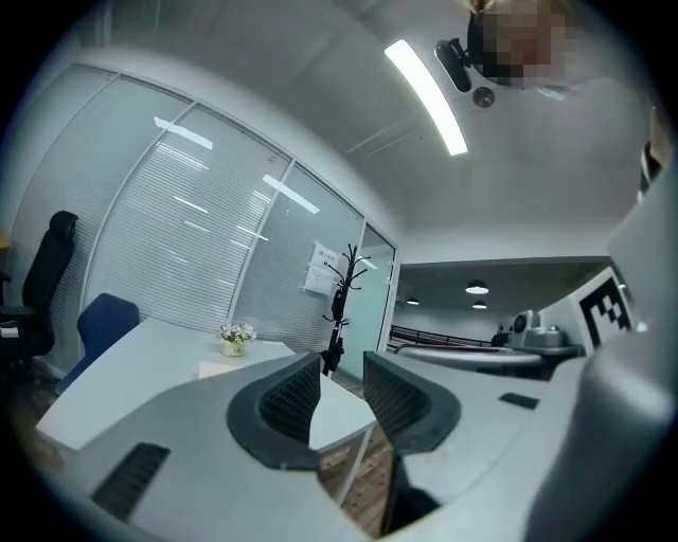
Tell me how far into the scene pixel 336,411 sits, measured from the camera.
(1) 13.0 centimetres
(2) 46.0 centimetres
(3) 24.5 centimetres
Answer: (2)
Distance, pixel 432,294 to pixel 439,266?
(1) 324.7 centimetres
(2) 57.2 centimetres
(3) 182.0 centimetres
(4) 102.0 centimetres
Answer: (1)
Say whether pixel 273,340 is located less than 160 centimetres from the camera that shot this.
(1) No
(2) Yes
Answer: (2)
